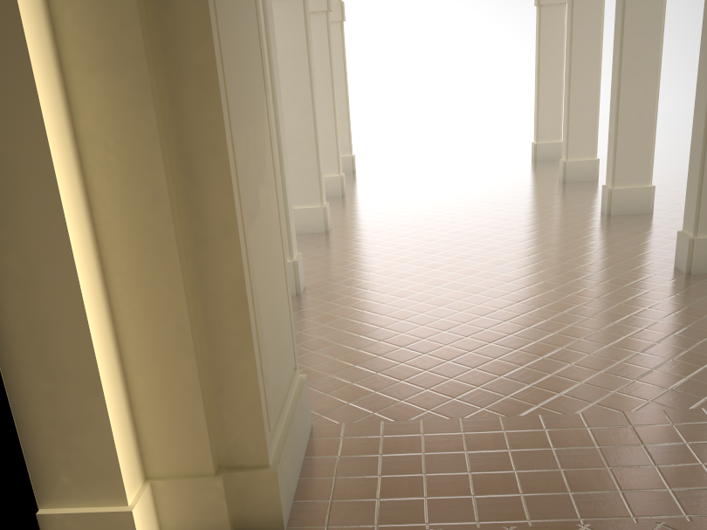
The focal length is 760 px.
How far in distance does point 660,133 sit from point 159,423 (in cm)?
2348

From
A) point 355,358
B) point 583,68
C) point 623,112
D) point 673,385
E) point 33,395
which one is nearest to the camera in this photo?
point 33,395

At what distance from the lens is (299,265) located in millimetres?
9532

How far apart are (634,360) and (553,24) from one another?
14.7 metres

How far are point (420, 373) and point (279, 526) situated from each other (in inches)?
103

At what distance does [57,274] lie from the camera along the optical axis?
368 centimetres

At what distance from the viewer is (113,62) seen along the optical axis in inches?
147

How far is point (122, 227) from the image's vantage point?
3.92m

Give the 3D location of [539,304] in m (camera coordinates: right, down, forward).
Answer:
(2.04, 0.43, 8.39)

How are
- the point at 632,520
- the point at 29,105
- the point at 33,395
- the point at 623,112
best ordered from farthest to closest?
the point at 623,112 > the point at 632,520 > the point at 33,395 > the point at 29,105

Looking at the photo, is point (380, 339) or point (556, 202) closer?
point (380, 339)

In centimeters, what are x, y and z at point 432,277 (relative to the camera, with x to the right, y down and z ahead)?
(100, 16, 983)

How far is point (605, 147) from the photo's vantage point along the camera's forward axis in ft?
72.4

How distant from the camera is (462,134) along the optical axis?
29262mm

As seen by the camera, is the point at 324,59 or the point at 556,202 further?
the point at 324,59

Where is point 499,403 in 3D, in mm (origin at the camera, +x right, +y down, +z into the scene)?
(1153, 1085, 5925)

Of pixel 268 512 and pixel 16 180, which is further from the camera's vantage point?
pixel 268 512

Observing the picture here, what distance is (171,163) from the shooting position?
3928 mm

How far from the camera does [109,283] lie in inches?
157

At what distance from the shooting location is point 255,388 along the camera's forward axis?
419cm

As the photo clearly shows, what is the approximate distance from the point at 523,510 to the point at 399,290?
5094 millimetres

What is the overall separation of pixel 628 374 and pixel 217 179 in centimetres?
403

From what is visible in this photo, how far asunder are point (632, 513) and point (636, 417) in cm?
134
